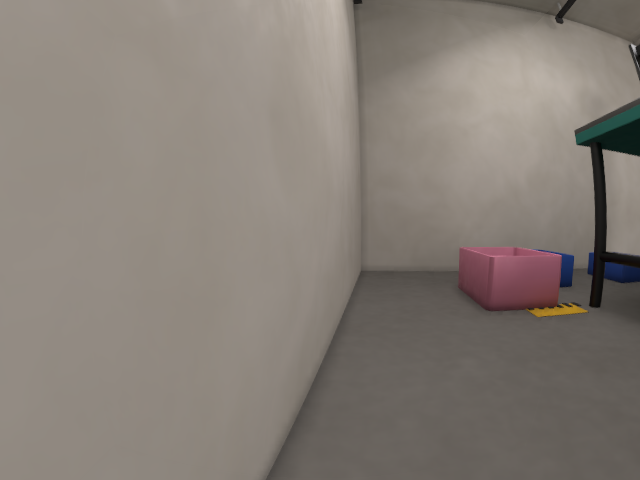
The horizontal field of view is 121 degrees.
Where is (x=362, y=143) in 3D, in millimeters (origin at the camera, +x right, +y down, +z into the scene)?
(317, -719, 2170)

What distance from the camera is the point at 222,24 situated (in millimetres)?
217

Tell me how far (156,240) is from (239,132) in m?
0.151

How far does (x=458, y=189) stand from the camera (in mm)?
2050

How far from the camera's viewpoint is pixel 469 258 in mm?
1311

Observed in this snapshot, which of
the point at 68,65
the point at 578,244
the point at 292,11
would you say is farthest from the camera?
the point at 578,244

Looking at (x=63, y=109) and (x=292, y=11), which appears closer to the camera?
(x=63, y=109)

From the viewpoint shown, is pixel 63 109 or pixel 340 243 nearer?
pixel 63 109

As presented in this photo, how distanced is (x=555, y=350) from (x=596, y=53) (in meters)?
3.114

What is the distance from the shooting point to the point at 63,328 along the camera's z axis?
96 mm

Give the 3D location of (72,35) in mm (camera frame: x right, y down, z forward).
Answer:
(-115, -95, 84)

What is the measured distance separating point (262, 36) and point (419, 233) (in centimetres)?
199.1

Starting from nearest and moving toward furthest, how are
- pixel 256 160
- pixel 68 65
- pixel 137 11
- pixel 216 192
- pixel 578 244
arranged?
1. pixel 68 65
2. pixel 137 11
3. pixel 216 192
4. pixel 256 160
5. pixel 578 244

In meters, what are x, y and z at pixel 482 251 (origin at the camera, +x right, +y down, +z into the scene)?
(0.881, 0.062, 1.485)

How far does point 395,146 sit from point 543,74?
61.52 inches

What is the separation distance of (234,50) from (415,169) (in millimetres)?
2043

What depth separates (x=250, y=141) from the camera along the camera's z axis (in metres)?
0.300

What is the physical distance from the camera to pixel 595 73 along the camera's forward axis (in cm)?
168.5

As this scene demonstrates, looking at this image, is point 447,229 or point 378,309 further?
point 447,229

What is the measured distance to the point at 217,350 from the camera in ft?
0.771

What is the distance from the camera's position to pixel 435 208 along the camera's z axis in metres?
2.091

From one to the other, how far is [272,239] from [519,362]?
671mm

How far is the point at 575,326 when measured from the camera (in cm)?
74.7
